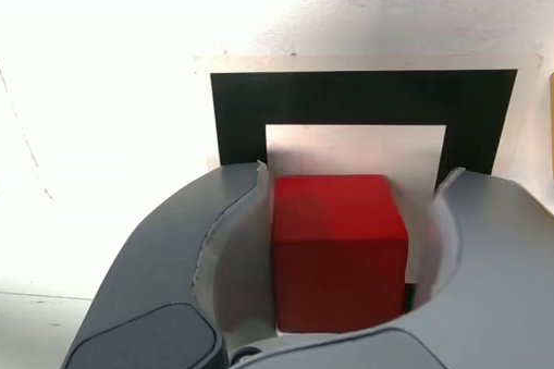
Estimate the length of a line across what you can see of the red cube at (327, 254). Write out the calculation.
Real size ≈ 3.9 cm
Opposite edges: (272, 254), (406, 254)
Apparent size = 406 - 272 = 134 px
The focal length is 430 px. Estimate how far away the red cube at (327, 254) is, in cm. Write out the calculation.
Distance = focal length × real size / apparent size = 430 × 3.9 / 134 = 12.5 cm
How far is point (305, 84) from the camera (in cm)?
14.2
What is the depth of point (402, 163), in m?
0.152
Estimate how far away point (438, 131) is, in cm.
14.4
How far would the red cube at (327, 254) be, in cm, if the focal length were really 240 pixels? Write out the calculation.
Distance = focal length × real size / apparent size = 240 × 3.9 / 134 = 7.0 cm
